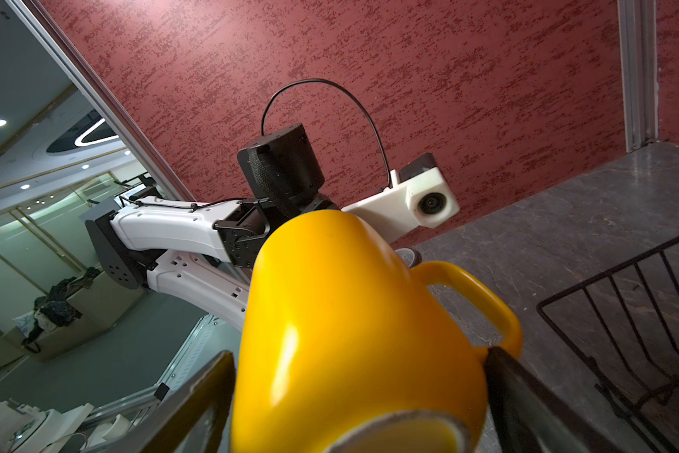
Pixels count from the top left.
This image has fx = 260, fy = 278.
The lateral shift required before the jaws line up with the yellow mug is 2 millimetres right.
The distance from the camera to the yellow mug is 65 millimetres.
